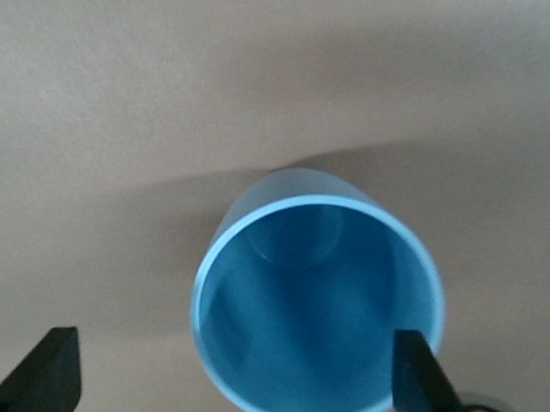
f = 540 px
Looking at this frame, how far are the fingertips from the blue cup @ (310, 281)? Roughly is fine. Don't use digits. ninety-two millimetres
